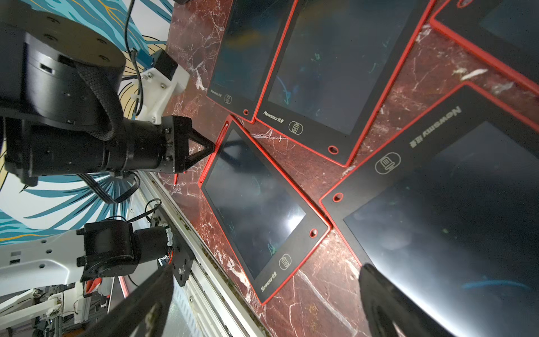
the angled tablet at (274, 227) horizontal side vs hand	right
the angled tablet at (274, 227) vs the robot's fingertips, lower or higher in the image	higher
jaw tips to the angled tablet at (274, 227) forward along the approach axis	12.0 cm
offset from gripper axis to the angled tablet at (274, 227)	1.0 cm right, then 8.5 cm down
